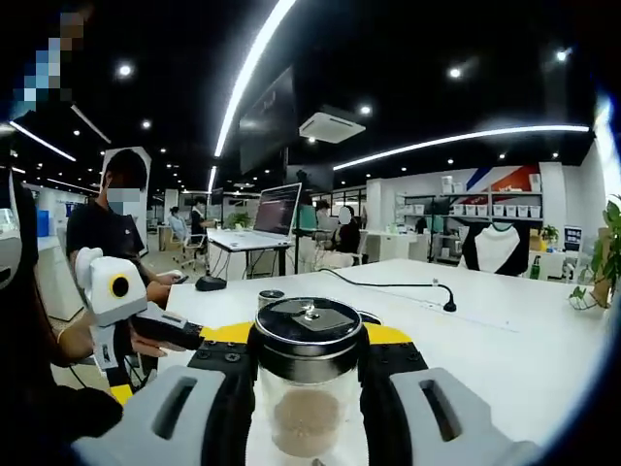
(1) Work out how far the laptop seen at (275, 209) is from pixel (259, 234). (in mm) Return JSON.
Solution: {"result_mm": 160}
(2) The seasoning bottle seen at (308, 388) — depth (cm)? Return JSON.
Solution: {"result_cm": 8.0}
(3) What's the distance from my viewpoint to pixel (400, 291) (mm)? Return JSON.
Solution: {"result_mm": 579}
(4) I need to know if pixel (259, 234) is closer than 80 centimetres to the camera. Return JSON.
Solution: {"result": false}
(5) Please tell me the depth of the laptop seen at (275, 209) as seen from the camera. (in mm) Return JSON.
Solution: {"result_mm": 949}
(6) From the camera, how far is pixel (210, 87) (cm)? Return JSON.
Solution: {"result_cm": 229.3}
